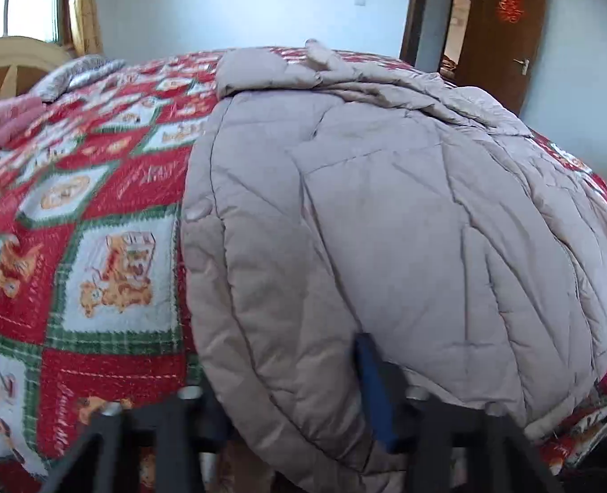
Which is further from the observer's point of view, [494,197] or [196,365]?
[494,197]

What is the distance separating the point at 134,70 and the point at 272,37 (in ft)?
4.630

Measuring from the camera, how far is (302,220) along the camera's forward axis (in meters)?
0.115

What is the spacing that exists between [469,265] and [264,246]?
9.2 centimetres

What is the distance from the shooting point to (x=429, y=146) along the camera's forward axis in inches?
6.77

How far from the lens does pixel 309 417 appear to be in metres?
0.073

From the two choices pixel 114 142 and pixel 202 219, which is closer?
pixel 202 219

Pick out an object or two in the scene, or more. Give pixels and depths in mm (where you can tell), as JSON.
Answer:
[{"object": "brown door", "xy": [509, 37]}, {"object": "large beige quilted coat", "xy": [388, 211], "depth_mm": 123}]

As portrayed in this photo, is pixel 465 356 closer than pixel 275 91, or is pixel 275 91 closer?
pixel 465 356

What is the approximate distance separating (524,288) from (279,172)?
142 mm

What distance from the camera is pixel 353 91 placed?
0.836ft

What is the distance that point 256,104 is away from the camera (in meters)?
0.210

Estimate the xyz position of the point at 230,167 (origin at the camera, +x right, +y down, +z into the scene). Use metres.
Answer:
(-0.037, -0.041, 0.134)

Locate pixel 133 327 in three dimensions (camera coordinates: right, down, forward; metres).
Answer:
(-0.080, 0.037, 0.108)

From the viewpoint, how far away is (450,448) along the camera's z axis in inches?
1.74

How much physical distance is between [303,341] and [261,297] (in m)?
0.021

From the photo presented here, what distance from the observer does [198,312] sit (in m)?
0.086

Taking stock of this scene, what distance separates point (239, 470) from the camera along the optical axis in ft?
0.227
